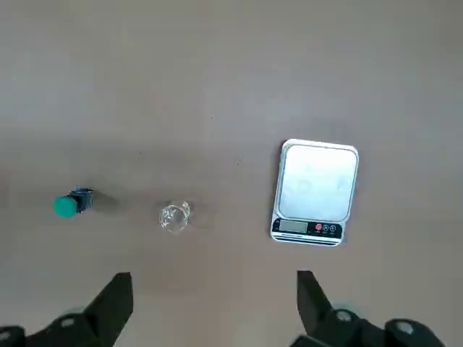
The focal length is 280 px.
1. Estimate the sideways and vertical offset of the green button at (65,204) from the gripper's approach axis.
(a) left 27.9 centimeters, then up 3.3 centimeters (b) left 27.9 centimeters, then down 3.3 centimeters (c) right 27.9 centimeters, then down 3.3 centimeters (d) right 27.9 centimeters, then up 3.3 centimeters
b
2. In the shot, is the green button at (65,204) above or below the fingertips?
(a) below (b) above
b
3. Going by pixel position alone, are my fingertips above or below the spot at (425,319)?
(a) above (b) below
a
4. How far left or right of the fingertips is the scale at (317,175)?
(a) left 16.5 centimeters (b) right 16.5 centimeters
b
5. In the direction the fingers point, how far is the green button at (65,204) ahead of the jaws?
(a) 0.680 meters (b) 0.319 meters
b
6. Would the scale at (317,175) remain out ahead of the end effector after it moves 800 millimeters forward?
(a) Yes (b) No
b
